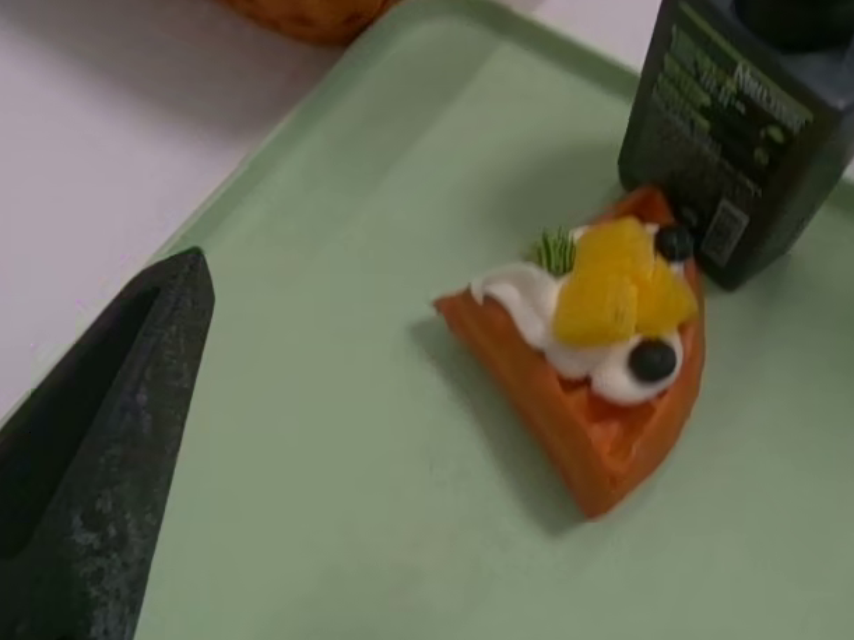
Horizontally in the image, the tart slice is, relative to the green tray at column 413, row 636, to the right.
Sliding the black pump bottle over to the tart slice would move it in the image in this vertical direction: down.
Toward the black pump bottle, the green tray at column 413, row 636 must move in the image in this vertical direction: up.
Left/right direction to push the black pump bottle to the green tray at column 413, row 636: left.
